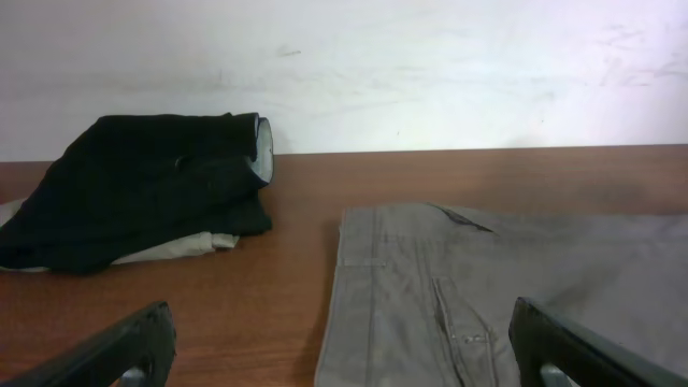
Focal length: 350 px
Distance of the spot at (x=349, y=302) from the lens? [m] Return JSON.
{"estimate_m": 0.322}

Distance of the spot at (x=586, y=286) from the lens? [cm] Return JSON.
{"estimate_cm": 34.3}

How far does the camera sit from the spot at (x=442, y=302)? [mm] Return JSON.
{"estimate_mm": 323}

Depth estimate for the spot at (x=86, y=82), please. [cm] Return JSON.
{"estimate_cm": 54.2}

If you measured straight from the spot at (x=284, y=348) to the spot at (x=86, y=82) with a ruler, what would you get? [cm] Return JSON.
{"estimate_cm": 53.5}

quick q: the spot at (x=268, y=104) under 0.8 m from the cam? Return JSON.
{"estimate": true}

